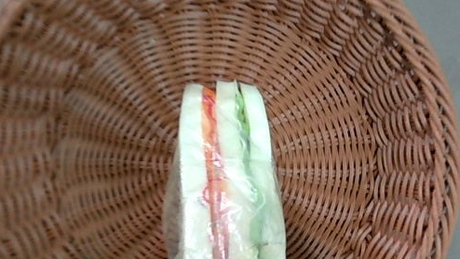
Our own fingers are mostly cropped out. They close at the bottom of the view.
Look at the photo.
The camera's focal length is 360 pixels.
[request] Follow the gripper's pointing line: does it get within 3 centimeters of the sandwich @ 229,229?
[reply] Yes.
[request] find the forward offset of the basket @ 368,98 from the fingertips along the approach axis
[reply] 9 centimeters.
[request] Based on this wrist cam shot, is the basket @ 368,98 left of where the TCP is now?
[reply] No.
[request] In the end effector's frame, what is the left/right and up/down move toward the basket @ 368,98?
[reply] 8 centimeters to the right, 7 centimeters up.
